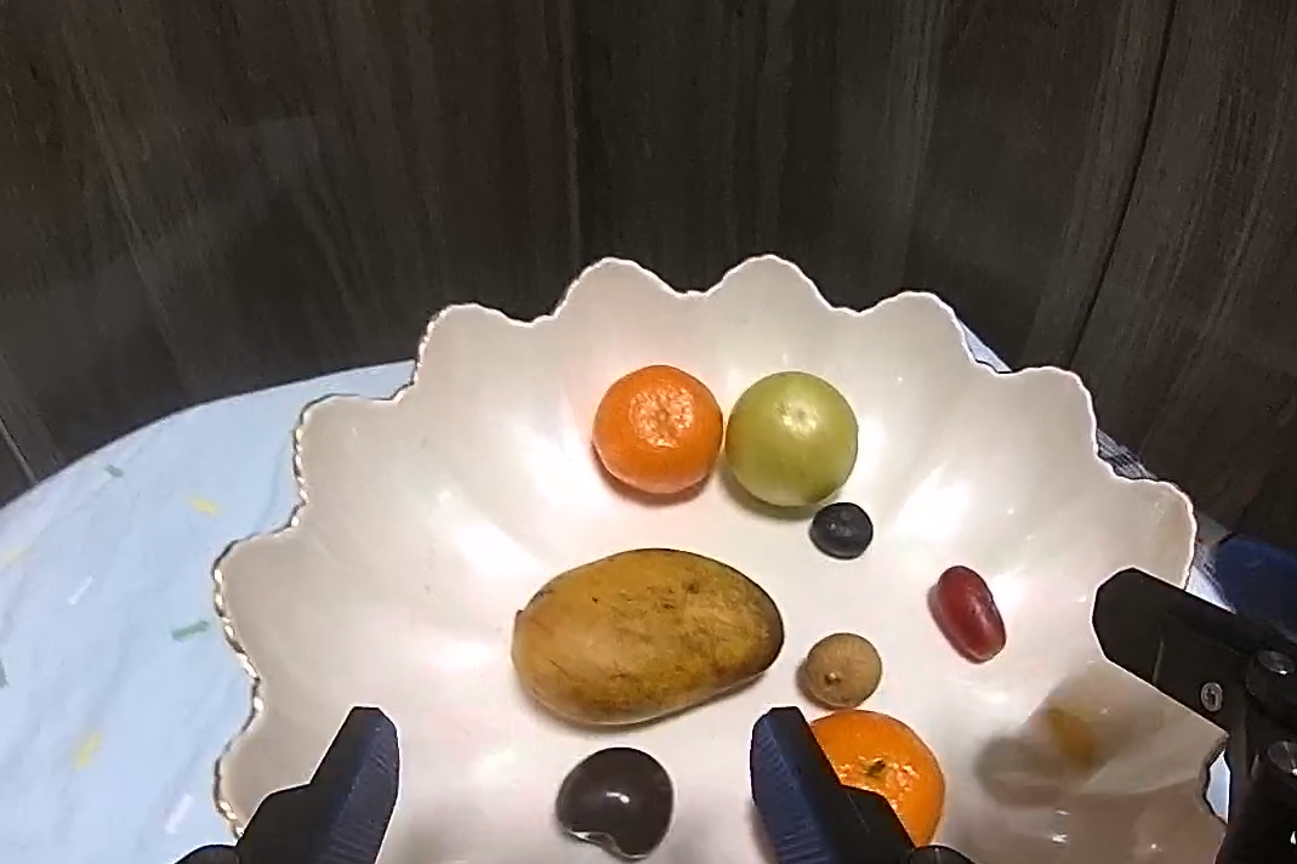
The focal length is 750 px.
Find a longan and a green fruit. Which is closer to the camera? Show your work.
Longan: at (841, 672), depth ≈ 20.1 cm
Green fruit: at (792, 439), depth ≈ 24.0 cm
Comparison: 20.1 < 24.0
Closer to the camera: longan
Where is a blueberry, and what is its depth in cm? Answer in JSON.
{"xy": [841, 530], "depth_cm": 24.9}
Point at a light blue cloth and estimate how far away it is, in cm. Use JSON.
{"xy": [38, 678], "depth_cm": 22.9}
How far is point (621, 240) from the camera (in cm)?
55.5
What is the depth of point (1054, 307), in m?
0.339
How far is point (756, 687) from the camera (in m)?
0.221
